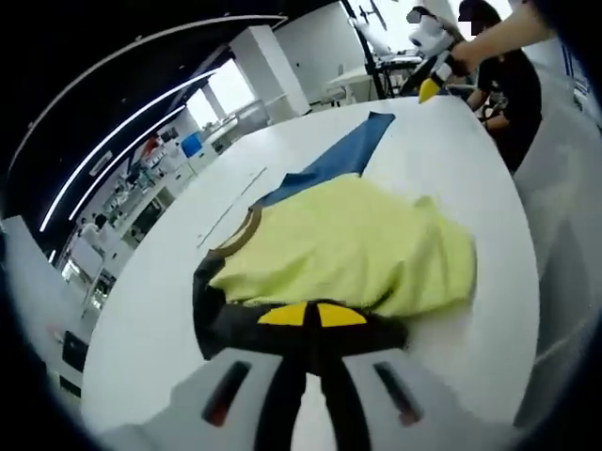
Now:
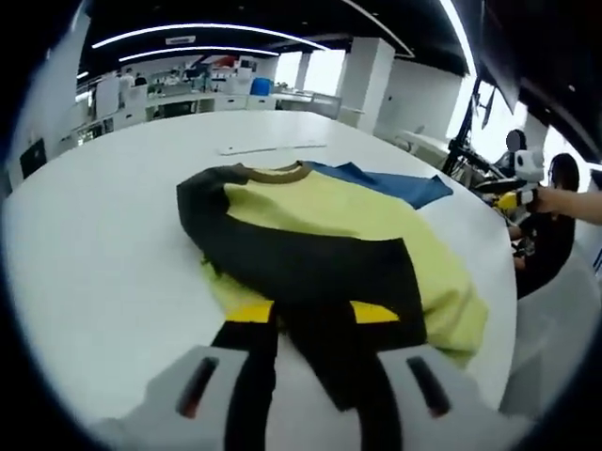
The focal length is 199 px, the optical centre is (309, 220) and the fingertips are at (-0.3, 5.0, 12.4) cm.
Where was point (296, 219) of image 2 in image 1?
[266, 275]
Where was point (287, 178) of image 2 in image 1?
[248, 233]
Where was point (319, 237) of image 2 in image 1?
[287, 280]
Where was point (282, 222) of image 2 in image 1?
[258, 284]
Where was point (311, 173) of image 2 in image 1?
[263, 212]
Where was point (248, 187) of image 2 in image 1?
[225, 270]
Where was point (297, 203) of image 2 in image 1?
[263, 256]
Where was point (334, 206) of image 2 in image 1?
[291, 231]
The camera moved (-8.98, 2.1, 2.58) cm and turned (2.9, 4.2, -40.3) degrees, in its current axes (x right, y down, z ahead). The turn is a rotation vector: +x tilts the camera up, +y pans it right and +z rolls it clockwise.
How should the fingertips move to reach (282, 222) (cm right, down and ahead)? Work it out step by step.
In image 1: (258, 284)
Lens distortion: too large to triangulate
Depth by eye ~ 19.3 cm
Right of the camera = (x - centre x) * depth / focal length = (282 - 309) * 19.3 / 199 = -2.6 cm
Down from the camera = (y - centre y) * depth / focal length = (222 - 220) * 19.3 / 199 = 0.2 cm
From the fingertips = (right, down, depth) - fingertips = (-2.6, 0.2, 19.3) - (-0.3, 5.0, 12.4) = (-2.3, -4.8, 6.9) cm
Between the fingers? no
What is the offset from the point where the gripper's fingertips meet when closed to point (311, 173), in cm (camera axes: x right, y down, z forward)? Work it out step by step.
In image 1: (263, 212)
Lens distortion: small
Without the rotation = (263, 212) rotated by (-2.9, -4.2, 40.3) degrees = (262, 188)
Disparity in x = 262 - 311 = -49 px
Pixels from centre = 262 - 309 = -47 px
Depth = (focal length * move right - pixels from centre * move ahead) / disparity = (199 * (-8.98) - (-47) * 2.58) / (-49) = (-1787.02 - (-121.26)) / (-49) = -1665.76 / (-49) = 34.0 cm
Right of the camera ~ 0.4 cm
Down from the camera ~ -8.2 cm
From the fingertips = (right, down, depth) - fingertips = (0.4, -8.2, 34.0) - (-0.3, 5.0, 12.4) = (0.7, -13.2, 21.6) cm
Between the fingers? no
